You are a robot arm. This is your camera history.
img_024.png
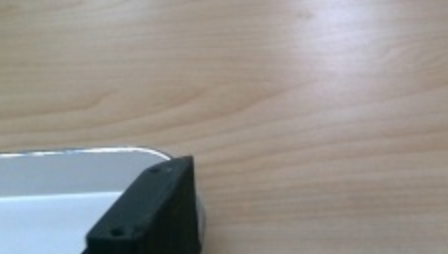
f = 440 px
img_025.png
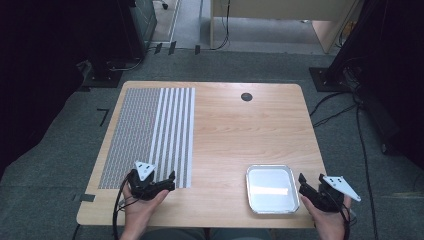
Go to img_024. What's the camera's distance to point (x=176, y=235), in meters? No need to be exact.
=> As far as I can tell, point (x=176, y=235) is 0.09 m from the camera.
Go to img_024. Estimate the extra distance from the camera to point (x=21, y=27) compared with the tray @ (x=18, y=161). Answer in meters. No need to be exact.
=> The depth gap between the tray @ (x=18, y=161) and the farther point (x=21, y=27) is 0.13 m.
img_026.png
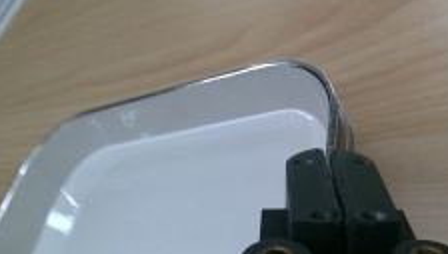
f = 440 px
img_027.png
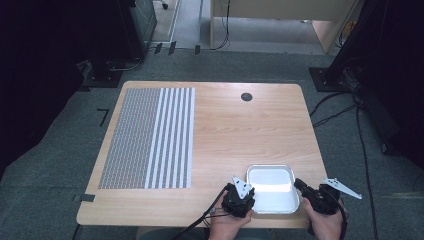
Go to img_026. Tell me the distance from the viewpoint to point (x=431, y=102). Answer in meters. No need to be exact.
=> From the lens, point (x=431, y=102) is about 0.15 m away.
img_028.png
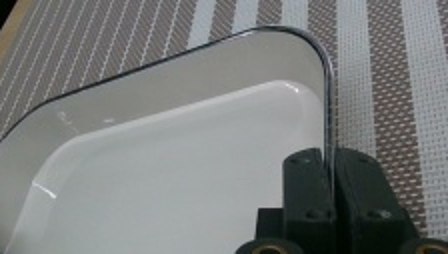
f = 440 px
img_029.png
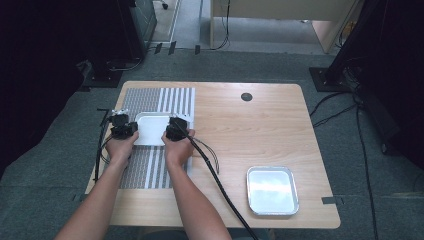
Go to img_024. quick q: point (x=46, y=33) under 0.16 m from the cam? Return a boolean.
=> False
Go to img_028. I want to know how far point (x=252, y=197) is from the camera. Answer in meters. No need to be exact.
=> From where the picture was taken, point (x=252, y=197) is about 0.12 m away.
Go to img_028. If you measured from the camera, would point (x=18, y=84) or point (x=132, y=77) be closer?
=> Between point (x=18, y=84) and point (x=132, y=77), the one more in the foreground is point (x=132, y=77).
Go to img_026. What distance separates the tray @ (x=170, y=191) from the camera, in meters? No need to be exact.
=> In camera coordinates, the tray @ (x=170, y=191) has a depth of 0.18 m.
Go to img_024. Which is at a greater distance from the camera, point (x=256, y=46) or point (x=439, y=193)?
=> Of point (x=256, y=46) and point (x=439, y=193), the more distant from the viewpoint is point (x=256, y=46).
